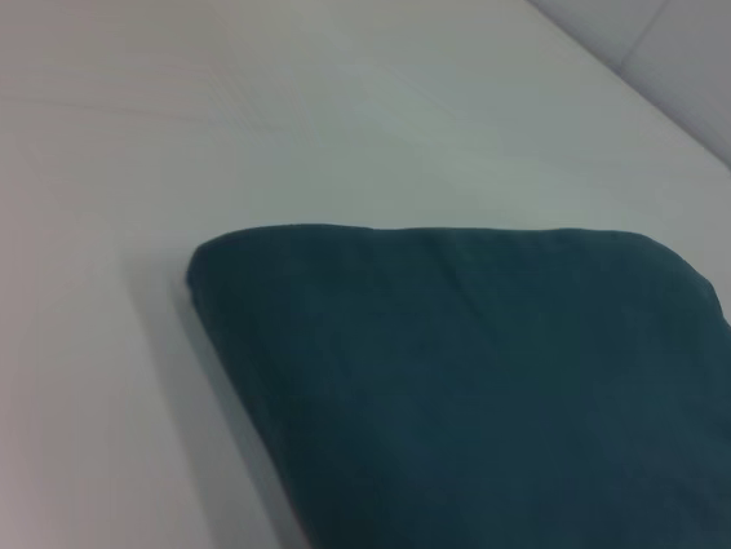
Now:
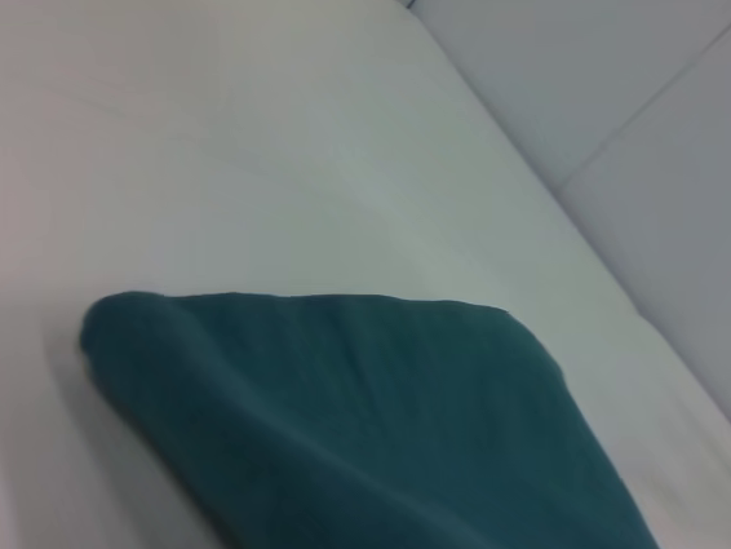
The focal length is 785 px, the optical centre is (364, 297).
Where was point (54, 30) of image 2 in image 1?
[75, 46]
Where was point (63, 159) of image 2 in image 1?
[113, 175]
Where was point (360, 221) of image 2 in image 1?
[419, 158]
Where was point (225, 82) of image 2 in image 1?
[252, 51]
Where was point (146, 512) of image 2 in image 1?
[269, 504]
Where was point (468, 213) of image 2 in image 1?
[529, 119]
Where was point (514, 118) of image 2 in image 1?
[559, 2]
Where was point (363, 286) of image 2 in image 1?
[435, 225]
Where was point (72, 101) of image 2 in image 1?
[108, 114]
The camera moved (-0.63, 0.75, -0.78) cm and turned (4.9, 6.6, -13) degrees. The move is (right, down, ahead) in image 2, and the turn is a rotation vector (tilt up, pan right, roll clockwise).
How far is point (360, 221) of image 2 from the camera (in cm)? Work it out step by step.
Same point in image 1: (419, 158)
Lens distortion: small
Without the rotation = (419, 158) rotated by (-4.9, -6.6, 13) degrees = (351, 232)
Shift in y = 232 − 221 = 11 px
Pixels from centre = 232 − 297 = -65 px
Depth = (focal length × move down − pixels from centre × move ahead) ÷ shift = (785 × 0.75 − (-65) × (-0.78)) ÷ 11 = (588.75 − 50.7) ÷ 11 = 538.05 ÷ 11 = 48.9 cm
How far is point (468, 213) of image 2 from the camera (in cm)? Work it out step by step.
Same point in image 1: (529, 119)
Lens distortion: small
Without the rotation = (529, 119) rotated by (-4.9, -6.6, 13) degrees = (462, 221)
Shift in y = 221 − 213 = 8 px, too small to triangulate
Estimated depth ≈ 66.9 cm
